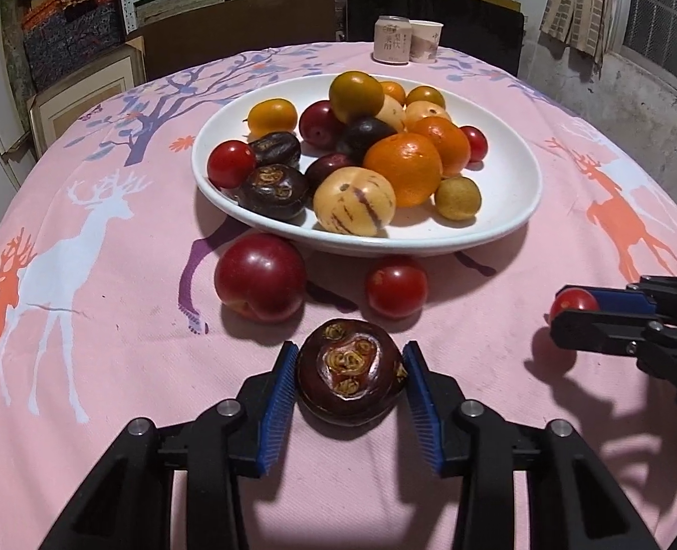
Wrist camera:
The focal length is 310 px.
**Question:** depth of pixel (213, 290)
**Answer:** Around 0.155 m.

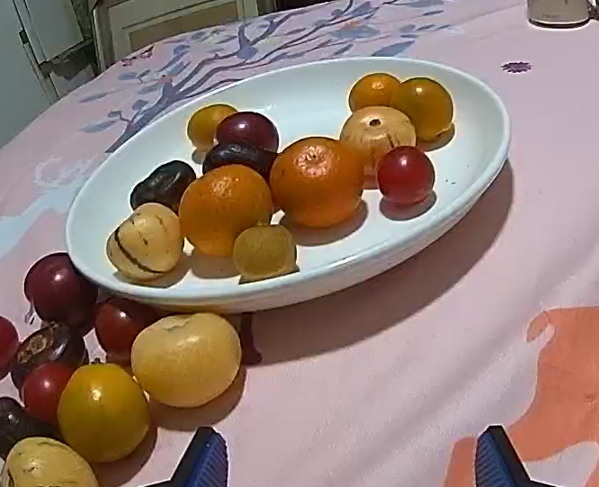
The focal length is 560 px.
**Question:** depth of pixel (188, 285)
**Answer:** Around 0.267 m.

